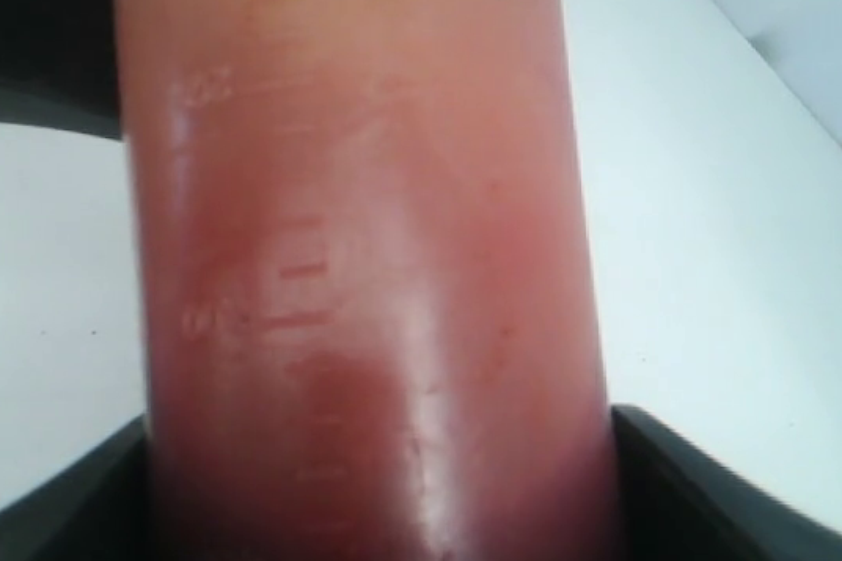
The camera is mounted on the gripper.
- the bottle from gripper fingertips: 37 mm
